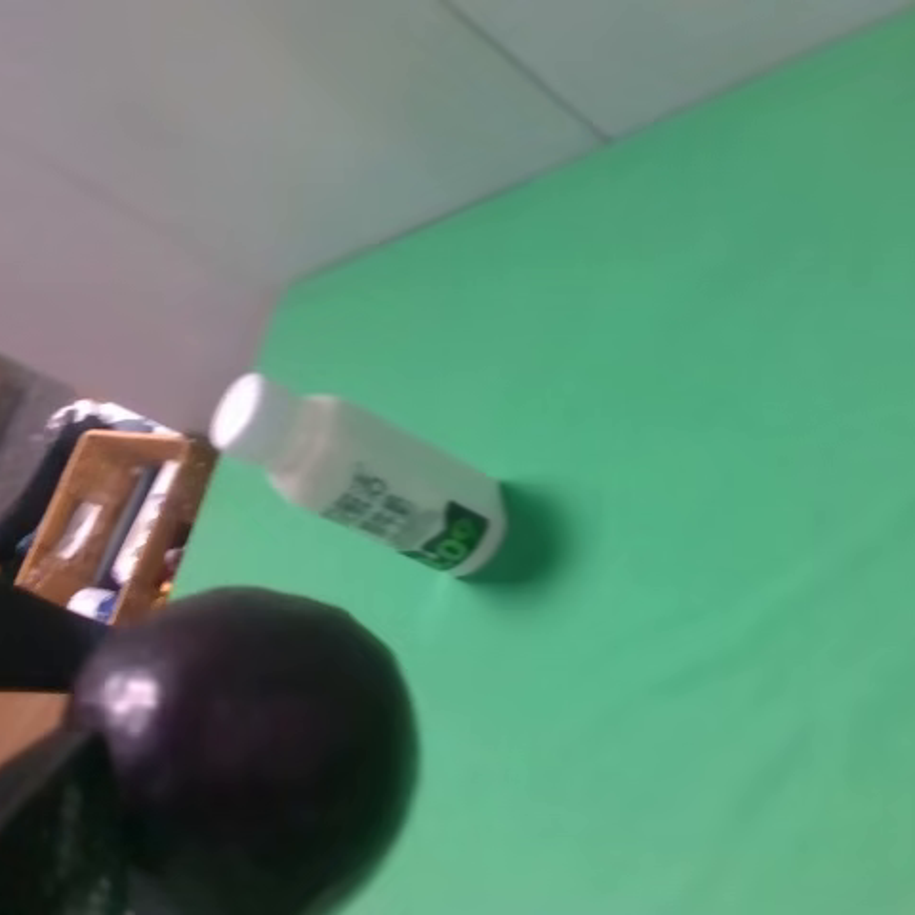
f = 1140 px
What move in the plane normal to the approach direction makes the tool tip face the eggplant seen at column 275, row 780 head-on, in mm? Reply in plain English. The move is 31mm left and 2mm down.
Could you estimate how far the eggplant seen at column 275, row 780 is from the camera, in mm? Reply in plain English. 120mm.
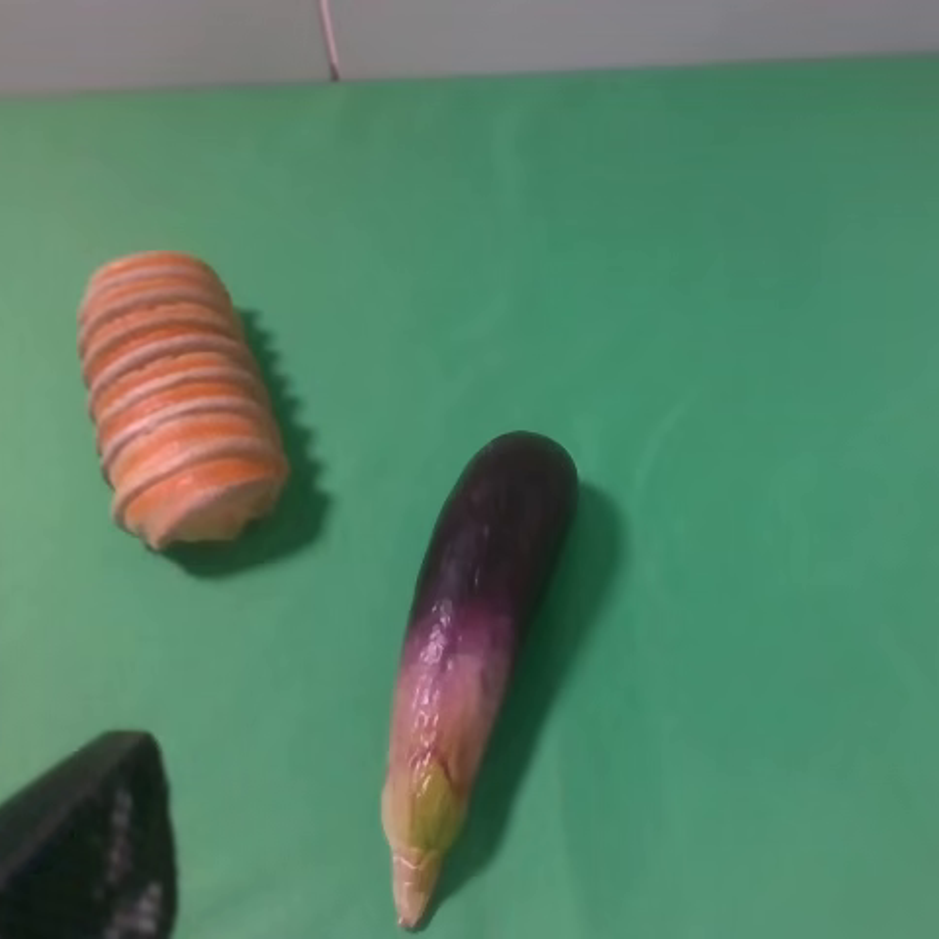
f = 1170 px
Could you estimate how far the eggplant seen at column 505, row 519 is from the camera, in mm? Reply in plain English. 403mm.
